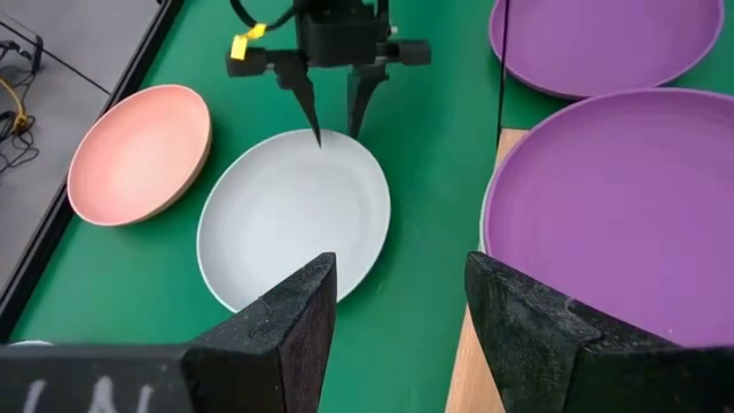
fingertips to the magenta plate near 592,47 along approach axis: 12 in
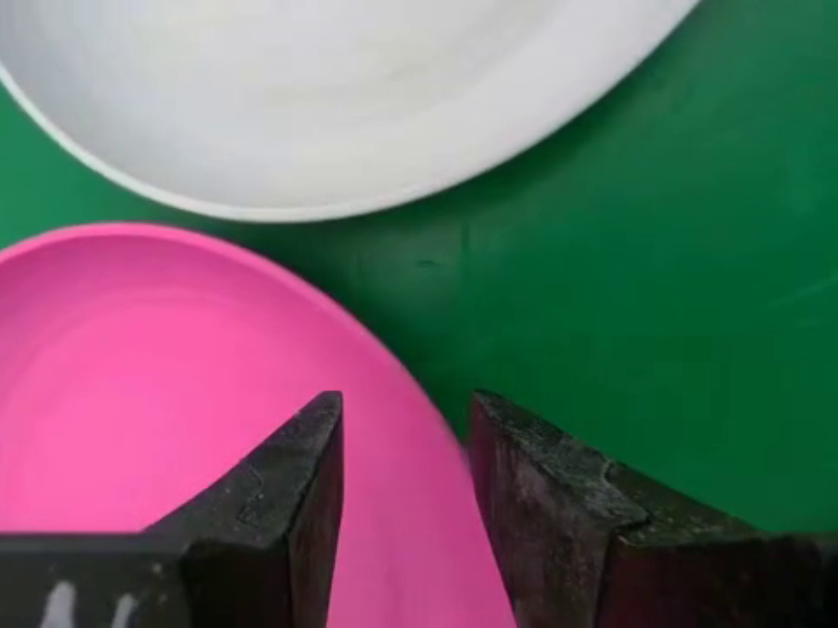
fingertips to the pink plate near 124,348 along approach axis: 2 in
